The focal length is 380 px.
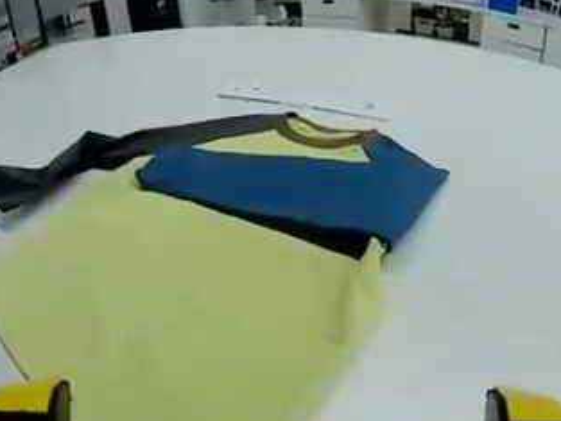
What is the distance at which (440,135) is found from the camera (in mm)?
461

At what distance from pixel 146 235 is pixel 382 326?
22.0 centimetres

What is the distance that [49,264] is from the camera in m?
0.30

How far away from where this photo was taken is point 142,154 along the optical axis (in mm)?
448

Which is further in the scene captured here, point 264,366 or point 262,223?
point 262,223

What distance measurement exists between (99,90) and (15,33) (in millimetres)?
6294

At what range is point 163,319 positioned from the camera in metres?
0.25

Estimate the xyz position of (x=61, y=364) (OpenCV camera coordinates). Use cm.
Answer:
(-15.6, 11.1, 22.2)

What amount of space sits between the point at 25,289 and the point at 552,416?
36.9cm

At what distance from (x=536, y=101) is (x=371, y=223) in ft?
1.74

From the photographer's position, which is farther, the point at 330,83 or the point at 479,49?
the point at 479,49

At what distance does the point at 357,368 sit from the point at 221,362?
0.09 meters

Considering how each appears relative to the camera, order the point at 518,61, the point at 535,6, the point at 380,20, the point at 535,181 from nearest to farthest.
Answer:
the point at 535,181
the point at 518,61
the point at 380,20
the point at 535,6

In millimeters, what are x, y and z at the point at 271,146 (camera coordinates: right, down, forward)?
(-10, -77, 449)

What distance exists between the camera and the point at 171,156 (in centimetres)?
43.2

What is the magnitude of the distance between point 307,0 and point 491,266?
2371 mm

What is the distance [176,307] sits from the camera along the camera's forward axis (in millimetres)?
263

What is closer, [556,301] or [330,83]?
[556,301]

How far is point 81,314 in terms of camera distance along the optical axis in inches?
10.20

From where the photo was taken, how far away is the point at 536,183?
362 mm

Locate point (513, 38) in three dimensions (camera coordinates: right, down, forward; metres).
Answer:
(1.344, -0.989, 1.706)

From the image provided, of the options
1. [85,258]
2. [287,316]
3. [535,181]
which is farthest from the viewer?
[535,181]

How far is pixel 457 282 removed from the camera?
26.6cm
